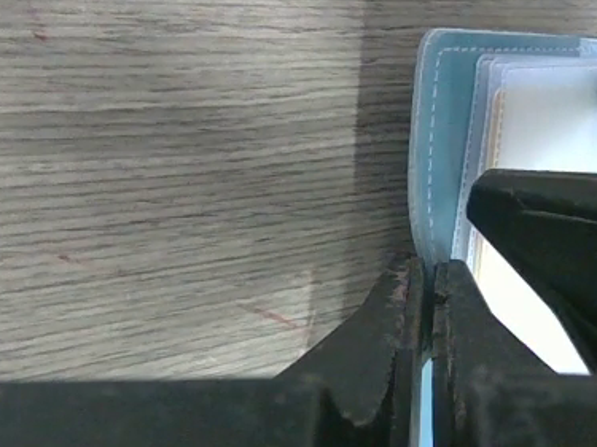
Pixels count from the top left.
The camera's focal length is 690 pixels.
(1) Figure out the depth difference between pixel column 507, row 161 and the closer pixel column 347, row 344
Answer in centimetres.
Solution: 6 cm
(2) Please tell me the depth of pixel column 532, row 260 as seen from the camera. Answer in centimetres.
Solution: 12 cm
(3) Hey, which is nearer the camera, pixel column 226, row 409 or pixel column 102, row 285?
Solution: pixel column 226, row 409
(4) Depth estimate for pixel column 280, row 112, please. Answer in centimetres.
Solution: 14 cm
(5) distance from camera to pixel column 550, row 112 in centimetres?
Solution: 15 cm
